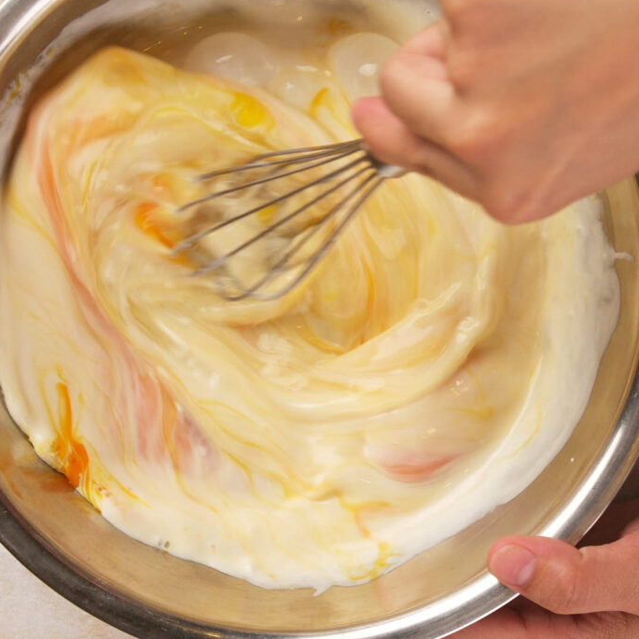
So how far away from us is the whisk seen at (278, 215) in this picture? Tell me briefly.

About 15 in.

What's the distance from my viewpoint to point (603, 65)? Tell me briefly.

Maybe 10 in.

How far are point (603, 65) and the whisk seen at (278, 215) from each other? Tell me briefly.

Straight line: 6 in.

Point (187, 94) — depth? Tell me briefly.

Around 14 in.

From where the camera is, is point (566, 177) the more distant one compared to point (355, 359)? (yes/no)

no

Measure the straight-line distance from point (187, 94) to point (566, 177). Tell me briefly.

About 6 in.

